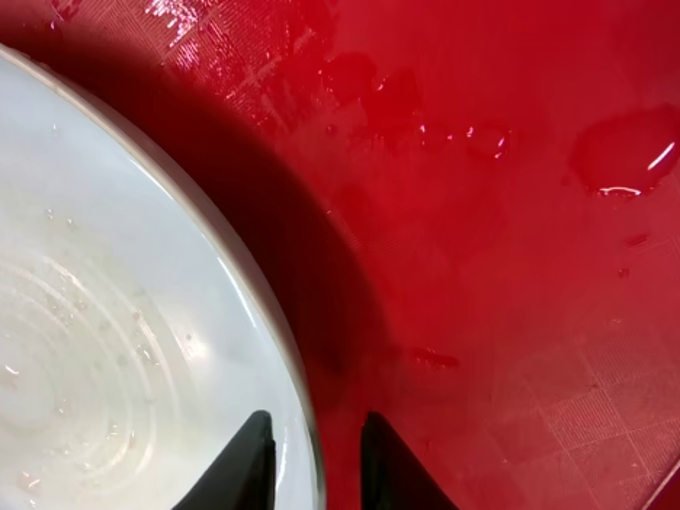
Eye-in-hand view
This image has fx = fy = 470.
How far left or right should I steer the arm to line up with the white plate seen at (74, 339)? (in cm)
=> Probably 6.0 cm to the left.
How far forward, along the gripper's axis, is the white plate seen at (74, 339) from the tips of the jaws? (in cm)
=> About 2.5 cm.
